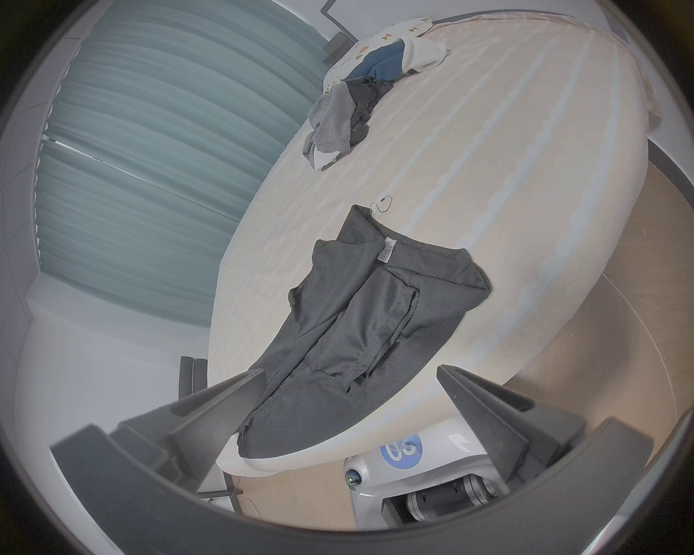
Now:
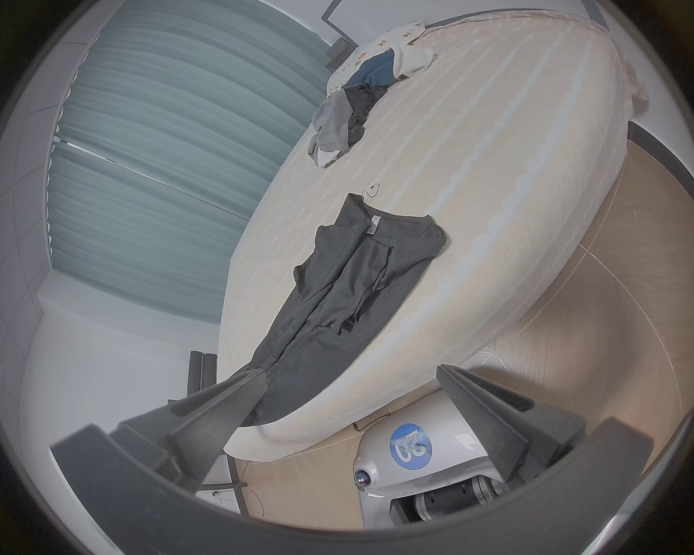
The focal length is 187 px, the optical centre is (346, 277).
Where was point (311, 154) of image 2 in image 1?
[306, 154]
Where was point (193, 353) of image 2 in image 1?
[183, 359]
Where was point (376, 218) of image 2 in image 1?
[391, 241]
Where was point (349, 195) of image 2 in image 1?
[354, 207]
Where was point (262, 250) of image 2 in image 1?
[252, 259]
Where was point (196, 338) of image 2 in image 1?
[186, 343]
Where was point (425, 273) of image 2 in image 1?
[458, 325]
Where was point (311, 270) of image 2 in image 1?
[309, 294]
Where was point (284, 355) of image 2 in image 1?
[279, 391]
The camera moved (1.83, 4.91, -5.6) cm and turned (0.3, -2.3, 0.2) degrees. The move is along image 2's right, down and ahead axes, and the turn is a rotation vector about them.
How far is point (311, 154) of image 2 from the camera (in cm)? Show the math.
Same point in image 1: (306, 154)
Lens distortion: too large to triangulate
Depth ≈ 56.9 cm
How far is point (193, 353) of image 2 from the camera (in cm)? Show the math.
Same point in image 1: (183, 359)
Lens distortion: too large to triangulate
Depth ≈ 180.3 cm
